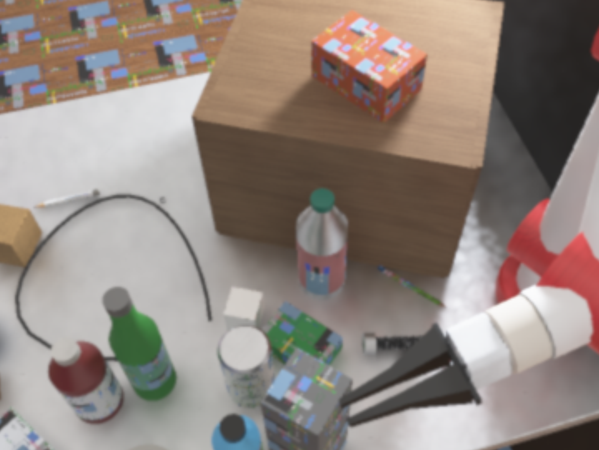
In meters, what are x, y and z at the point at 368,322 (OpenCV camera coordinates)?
(0.099, 0.140, 1.041)

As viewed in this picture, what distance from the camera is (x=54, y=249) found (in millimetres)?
1124

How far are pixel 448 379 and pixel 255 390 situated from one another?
1.080ft

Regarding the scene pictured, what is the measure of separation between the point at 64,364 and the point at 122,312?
11.0 centimetres

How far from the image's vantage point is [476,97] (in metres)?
0.929

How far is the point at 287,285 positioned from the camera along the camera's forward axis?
107.8 centimetres

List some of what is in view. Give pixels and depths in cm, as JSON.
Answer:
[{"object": "cube", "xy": [243, 307], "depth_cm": 100.9}, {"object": "box", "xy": [7, 234], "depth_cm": 106.3}, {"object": "bottle", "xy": [138, 347], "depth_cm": 86.2}]

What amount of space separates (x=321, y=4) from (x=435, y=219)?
13.73 inches

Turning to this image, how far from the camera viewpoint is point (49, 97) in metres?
2.283

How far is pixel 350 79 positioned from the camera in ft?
2.945

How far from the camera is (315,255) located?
965 millimetres

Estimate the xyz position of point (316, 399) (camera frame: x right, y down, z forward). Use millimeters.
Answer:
(18, 181, 754)

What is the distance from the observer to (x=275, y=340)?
3.238 ft

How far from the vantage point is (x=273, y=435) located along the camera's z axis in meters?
0.824
